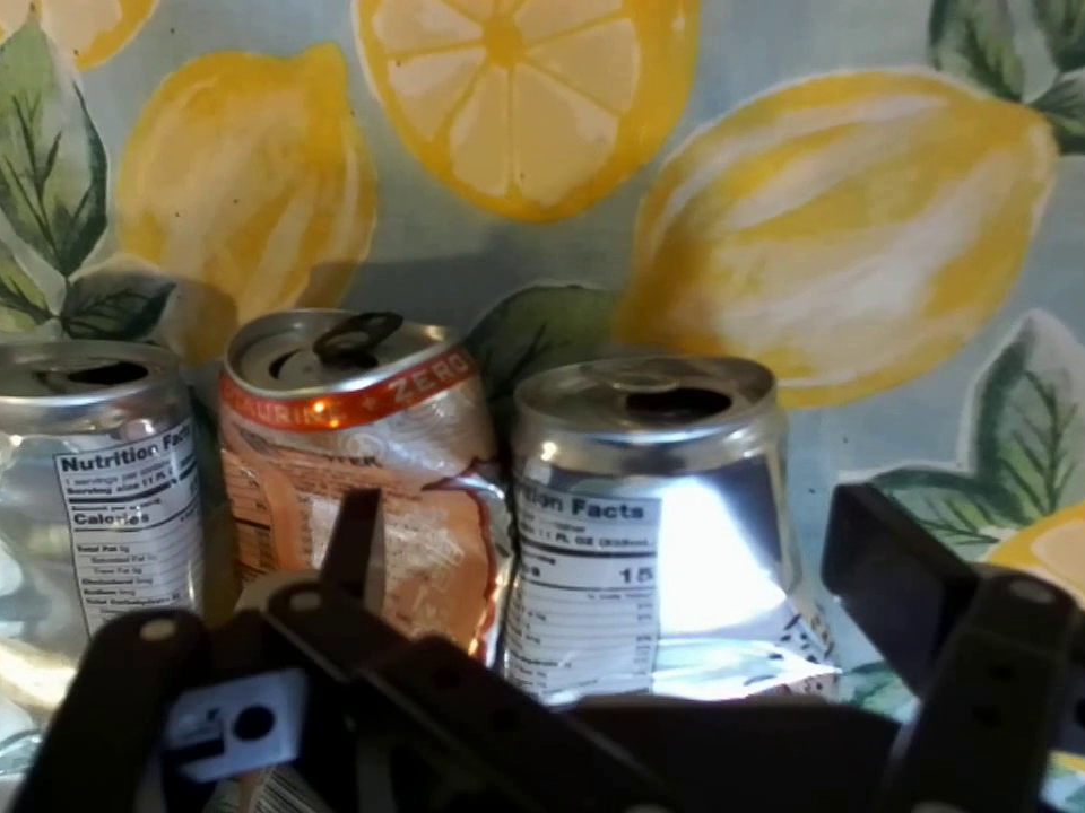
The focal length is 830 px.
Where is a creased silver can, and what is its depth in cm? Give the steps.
Location: (666, 532)
Edge pixels: (516, 528), (787, 521)
Size in pixels = √((787 - 516)² + (528 - 521)²) = 271 px
Actual size ≈ 5.5 cm
Depth = focal length × actual size / size in pixels = 830 × 5.5 / 271 = 16.8 cm
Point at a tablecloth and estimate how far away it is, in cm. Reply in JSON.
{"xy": [506, 114], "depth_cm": 19.3}
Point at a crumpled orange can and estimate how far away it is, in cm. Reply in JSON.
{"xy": [417, 486], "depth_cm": 17.8}
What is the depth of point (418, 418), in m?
0.169
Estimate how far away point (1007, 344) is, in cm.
18.2
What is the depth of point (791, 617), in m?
0.176
